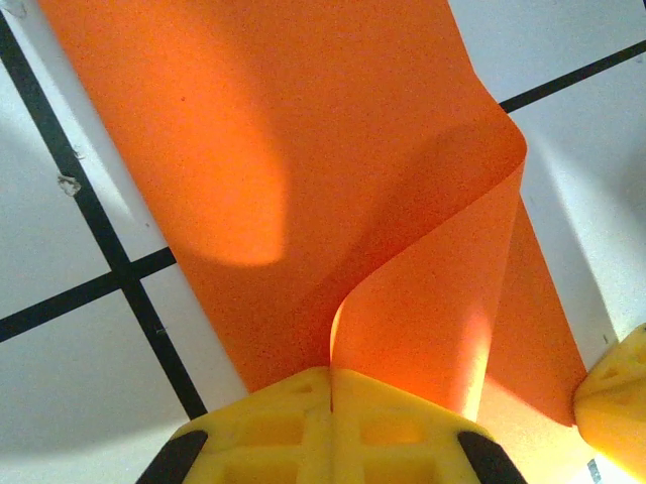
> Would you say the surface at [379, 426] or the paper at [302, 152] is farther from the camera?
paper at [302, 152]
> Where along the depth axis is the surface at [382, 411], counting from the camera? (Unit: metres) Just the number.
0.07
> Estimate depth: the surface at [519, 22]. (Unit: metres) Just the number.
0.12
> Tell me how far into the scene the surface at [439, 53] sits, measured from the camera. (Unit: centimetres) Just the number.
11
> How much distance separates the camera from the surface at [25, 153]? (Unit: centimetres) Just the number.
8
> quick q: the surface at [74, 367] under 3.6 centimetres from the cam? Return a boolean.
False
